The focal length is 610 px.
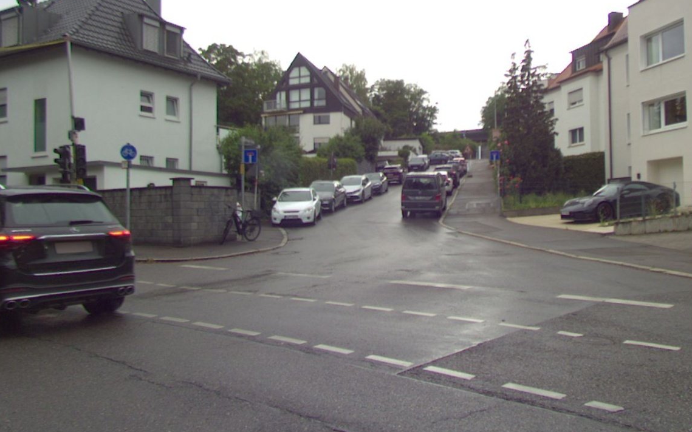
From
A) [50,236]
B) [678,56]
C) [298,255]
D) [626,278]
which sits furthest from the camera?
[678,56]

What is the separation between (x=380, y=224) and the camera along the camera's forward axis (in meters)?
25.7

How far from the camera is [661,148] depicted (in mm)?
25984

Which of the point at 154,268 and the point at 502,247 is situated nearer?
the point at 154,268

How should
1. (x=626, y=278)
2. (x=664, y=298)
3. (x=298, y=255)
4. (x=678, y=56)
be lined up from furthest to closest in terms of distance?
(x=678, y=56), (x=298, y=255), (x=626, y=278), (x=664, y=298)

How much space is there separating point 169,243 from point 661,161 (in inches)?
1021

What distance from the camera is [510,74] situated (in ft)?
104

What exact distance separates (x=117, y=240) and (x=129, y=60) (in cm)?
2203

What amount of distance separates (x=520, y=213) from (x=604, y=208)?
6030 millimetres

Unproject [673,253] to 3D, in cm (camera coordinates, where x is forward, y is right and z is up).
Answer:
(1357, 757, -86)

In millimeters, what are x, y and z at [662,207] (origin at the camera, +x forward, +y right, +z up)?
(20891, 11289, 275)

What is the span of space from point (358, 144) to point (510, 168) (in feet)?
80.3

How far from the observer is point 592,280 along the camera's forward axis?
32.1 feet

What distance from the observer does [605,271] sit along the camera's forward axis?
425 inches

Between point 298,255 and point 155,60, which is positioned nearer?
point 298,255

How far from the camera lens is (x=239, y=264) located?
14743 millimetres

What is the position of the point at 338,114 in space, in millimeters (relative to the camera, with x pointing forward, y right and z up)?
(68343, -821, 11102)

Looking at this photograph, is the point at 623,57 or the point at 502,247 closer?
the point at 502,247

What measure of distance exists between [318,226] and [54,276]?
19182 millimetres

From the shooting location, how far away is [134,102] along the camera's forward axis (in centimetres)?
2748

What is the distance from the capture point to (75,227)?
668 cm

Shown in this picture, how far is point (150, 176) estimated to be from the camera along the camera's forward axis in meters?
24.1

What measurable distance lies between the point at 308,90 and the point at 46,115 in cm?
4523
